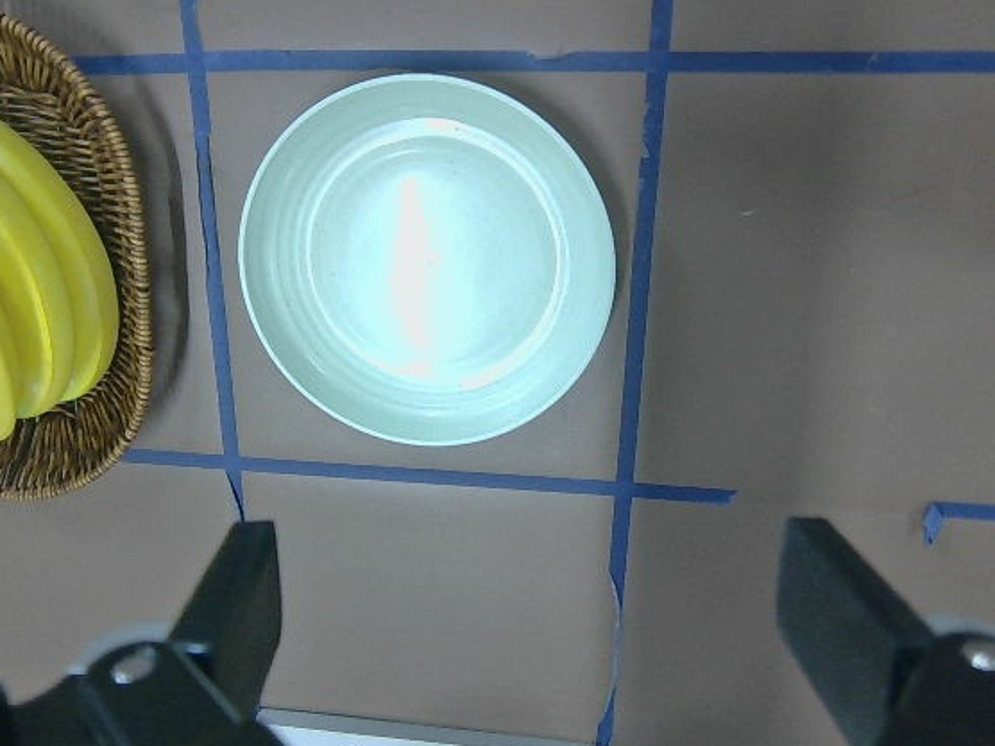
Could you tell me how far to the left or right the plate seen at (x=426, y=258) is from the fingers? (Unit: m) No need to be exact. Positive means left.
0.04
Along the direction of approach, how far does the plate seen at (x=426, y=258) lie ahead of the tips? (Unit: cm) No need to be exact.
30
